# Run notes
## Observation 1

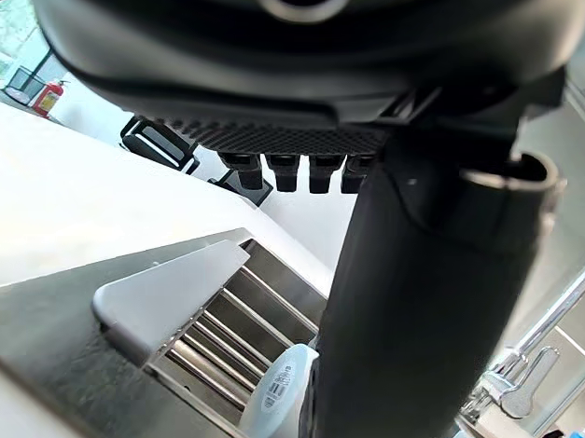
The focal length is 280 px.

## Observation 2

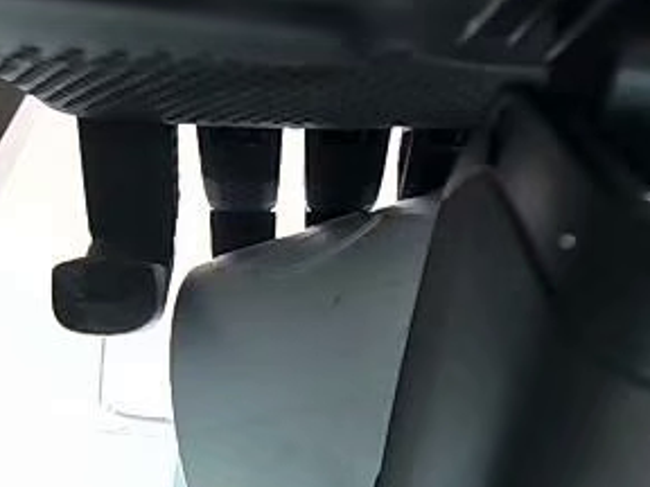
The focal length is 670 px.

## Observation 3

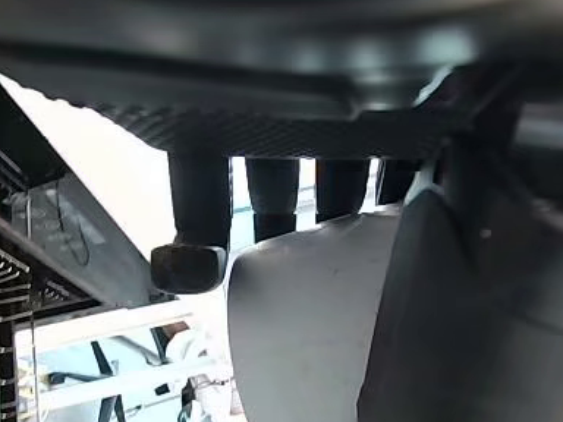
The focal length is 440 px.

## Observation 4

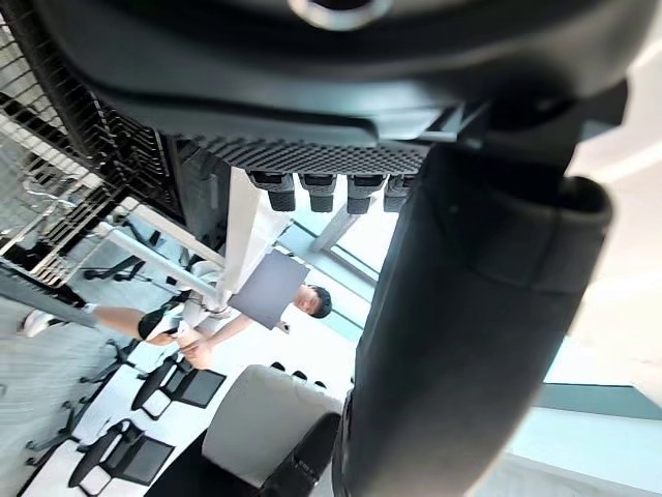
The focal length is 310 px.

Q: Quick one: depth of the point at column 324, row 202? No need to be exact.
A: I'd say 0.17 m.
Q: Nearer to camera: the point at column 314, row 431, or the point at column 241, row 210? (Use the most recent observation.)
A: The nearer one is the point at column 314, row 431.
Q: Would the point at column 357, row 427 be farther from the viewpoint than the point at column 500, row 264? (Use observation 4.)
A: yes
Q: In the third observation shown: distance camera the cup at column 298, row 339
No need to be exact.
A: Roughly 0.10 m from the viewpoint.
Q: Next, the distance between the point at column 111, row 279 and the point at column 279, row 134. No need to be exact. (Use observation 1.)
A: It's about 0.09 m.
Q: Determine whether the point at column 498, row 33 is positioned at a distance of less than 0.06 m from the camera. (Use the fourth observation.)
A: yes
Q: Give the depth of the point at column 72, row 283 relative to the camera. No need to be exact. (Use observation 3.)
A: 0.65 m from the camera.
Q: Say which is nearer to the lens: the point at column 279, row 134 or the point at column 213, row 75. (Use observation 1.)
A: Should be the point at column 213, row 75.
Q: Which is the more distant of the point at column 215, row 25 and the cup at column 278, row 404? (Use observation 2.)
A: That's the cup at column 278, row 404.
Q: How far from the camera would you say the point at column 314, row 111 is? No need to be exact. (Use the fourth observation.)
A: The depth is 0.04 m.
